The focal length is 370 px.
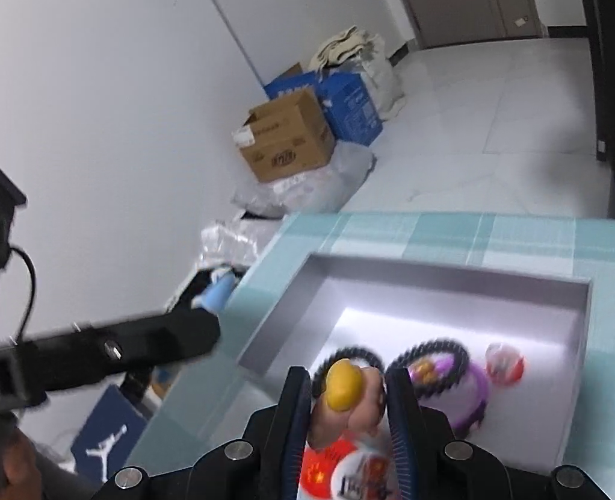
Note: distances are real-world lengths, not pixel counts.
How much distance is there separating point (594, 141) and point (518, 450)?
1.16m

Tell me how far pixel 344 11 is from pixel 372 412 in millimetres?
2068

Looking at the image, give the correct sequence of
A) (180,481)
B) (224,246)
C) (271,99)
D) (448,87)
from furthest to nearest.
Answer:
(448,87) > (271,99) > (224,246) > (180,481)

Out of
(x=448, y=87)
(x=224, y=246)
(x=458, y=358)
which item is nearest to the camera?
(x=458, y=358)

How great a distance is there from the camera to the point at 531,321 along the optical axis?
0.18 meters

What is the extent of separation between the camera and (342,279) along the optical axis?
26.1cm

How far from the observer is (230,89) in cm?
122.6

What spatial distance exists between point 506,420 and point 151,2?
133.6 centimetres

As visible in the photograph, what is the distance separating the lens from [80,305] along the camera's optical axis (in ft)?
2.94

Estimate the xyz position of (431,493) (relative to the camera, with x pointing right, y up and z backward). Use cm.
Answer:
(2.5, -5.1, -6.2)

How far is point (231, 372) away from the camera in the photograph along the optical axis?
295mm

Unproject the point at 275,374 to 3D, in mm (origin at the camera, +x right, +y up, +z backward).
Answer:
(-22, -81, -235)

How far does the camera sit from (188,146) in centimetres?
112.9

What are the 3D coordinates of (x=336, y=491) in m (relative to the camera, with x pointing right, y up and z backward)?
(0.013, -0.135, -0.176)

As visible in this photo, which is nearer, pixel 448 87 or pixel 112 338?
pixel 112 338

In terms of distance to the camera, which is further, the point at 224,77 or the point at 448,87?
the point at 448,87

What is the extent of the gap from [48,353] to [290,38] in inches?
64.60

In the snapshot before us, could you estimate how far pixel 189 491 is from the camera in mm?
62

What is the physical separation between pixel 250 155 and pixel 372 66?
2.136 ft

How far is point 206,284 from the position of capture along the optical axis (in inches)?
44.85

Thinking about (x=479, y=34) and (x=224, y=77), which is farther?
(x=479, y=34)

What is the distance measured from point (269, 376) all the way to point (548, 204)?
0.88 metres

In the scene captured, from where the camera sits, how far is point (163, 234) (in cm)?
109.1
